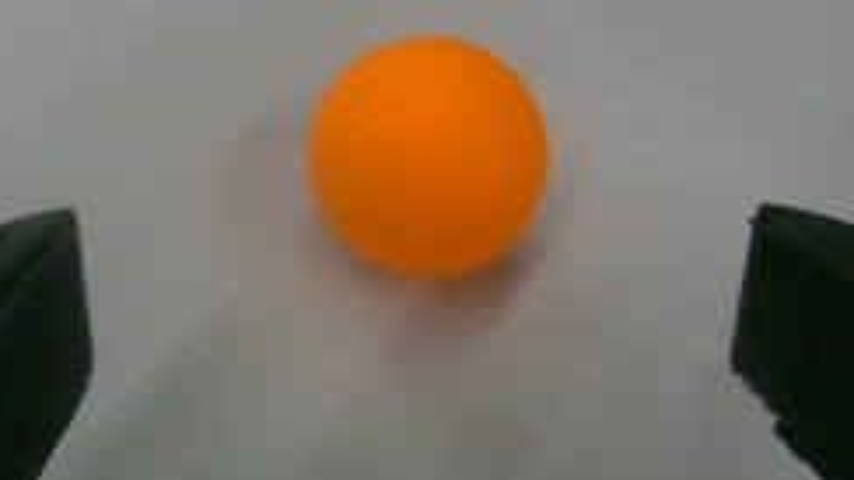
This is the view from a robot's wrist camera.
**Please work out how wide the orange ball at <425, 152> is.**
Somewhere near 37 mm.

